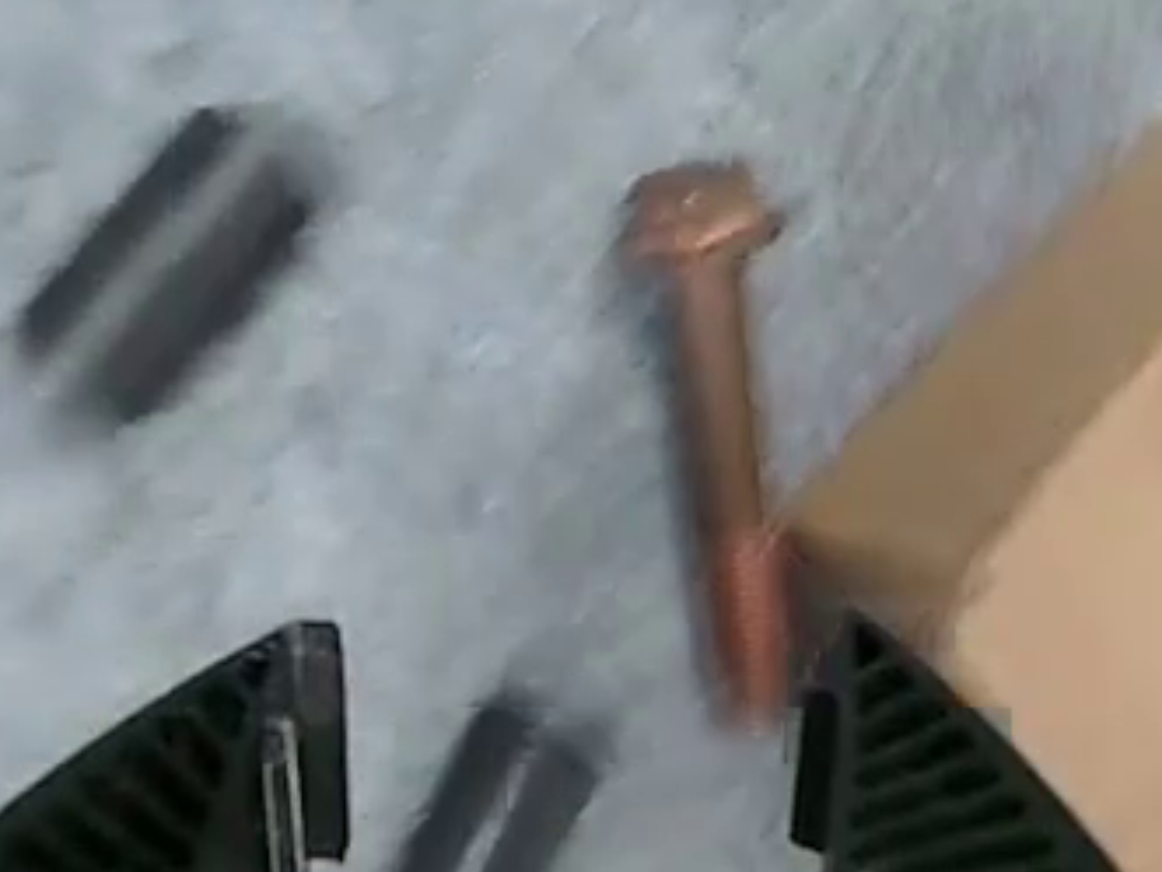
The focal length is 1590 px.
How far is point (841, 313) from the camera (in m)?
0.206
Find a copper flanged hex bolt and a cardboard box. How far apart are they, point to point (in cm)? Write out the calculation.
Copper flanged hex bolt: pixel (698, 218), depth: about 19.1 cm
Cardboard box: pixel (1023, 513), depth: about 17.6 cm
Gap in the image plane: about 4.8 cm
Depth gap = 19.1 - 17.6 = 1.5 cm
Straight-line distance = sqrt(gap in the image plane^2 + depth gap^2) = sqrt(4.8^2 + 1.5^2) = 5.0 cm
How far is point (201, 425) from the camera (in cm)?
18.4
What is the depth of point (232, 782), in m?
0.113
